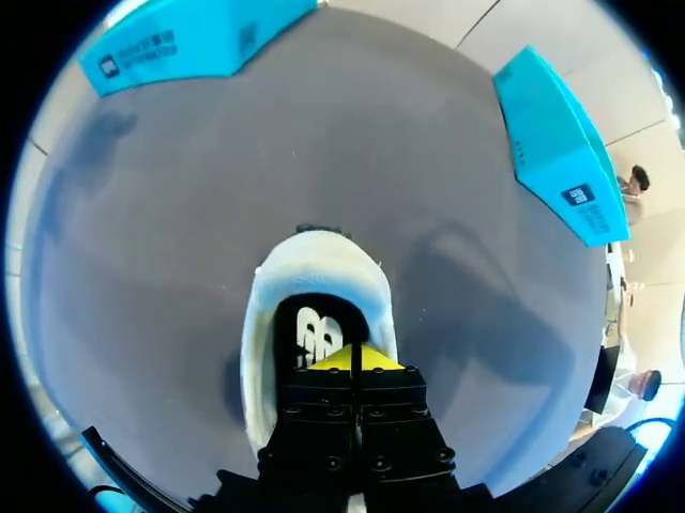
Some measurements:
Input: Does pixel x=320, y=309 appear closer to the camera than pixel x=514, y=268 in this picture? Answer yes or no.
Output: Yes.
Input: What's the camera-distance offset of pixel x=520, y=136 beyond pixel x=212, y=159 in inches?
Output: 3.3 inches.
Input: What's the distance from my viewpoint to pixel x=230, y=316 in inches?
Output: 6.1 inches.
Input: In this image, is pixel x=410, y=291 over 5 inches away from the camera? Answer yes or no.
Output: Yes.
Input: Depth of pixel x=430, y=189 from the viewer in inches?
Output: 8.3 inches.
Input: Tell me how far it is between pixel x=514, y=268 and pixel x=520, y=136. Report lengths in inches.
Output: 8.6 inches.
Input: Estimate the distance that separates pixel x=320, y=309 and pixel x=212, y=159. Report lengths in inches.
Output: 6.6 inches.
